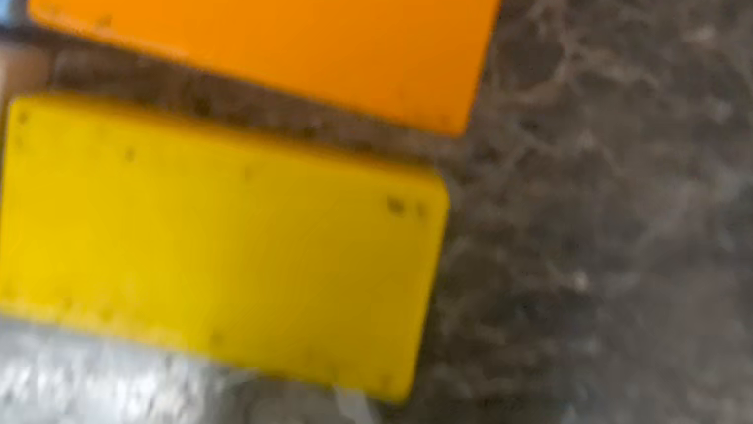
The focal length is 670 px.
- the yellow block real width (millimeters): 29
- depth reading for the yellow block (millimeters): 89
- longest extent of the yellow block (millimeters): 59
